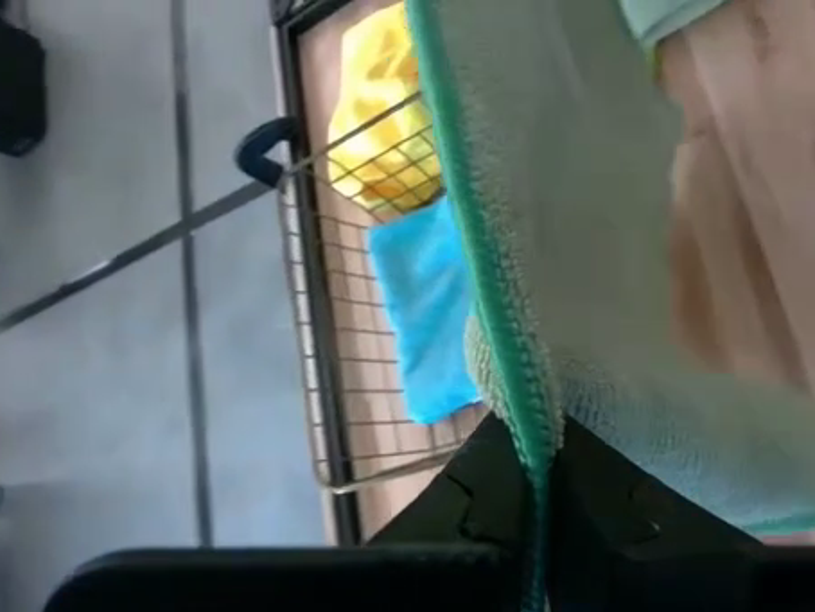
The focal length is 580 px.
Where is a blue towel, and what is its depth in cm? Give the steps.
Location: (413, 244)
Endpoints: (407, 215), (454, 409)
Apparent span = √((454 - 407)² + (409 - 215)²) = 200 px
Real span ≈ 19.6 cm
Distance = focal length × real span / apparent span = 580 × 19.6 / 200 = 56.8 cm
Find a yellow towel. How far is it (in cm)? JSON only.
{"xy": [386, 162], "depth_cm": 55.6}
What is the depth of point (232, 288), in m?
2.029
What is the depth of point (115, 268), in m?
2.408
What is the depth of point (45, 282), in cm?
265.7
